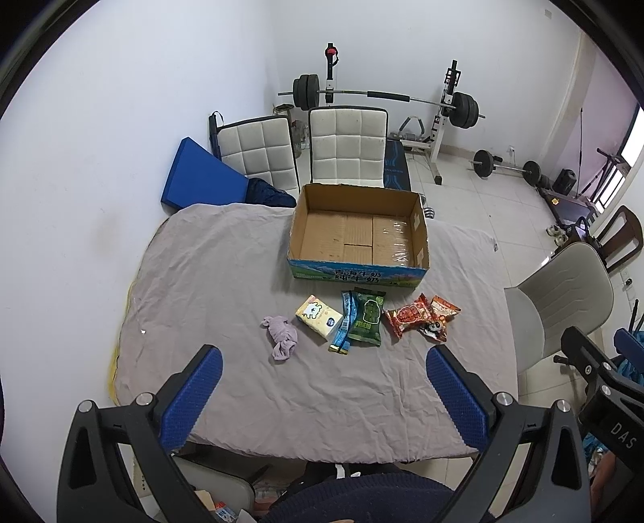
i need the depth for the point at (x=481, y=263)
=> I'd estimate 66.2 cm.
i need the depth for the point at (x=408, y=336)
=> I'd estimate 55.3 cm.
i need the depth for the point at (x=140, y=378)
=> I'd estimate 45.3 cm.
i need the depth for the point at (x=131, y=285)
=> I'd estimate 58.3 cm.
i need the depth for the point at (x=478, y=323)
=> I'd estimate 56.3 cm.
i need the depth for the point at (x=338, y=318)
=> I'd estimate 54.5 cm.
